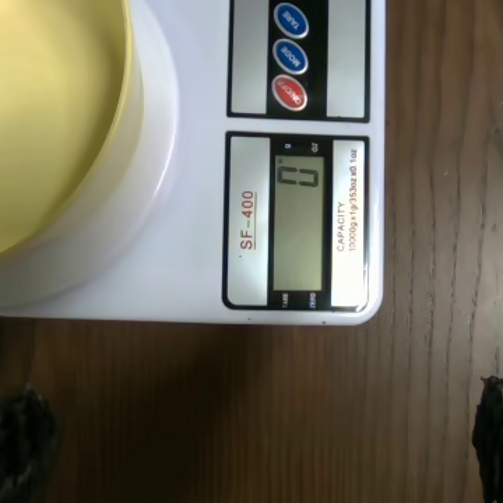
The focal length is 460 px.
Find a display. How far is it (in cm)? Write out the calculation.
Position in the image: (298, 169)
Opposite edges: (297, 290), (300, 157)
Span in the image = sqrt((300 - 297)**2 + (290 - 157)**2) = 133 px
Real span ~ 5.1 cm
Distance from the camera = focal length * real span / span in the image = 460 * 5.1 / 133 = 17.6 cm
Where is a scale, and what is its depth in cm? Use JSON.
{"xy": [232, 238], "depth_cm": 17.4}
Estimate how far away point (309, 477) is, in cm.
18.6
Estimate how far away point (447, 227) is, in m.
0.189
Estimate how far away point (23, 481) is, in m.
0.089
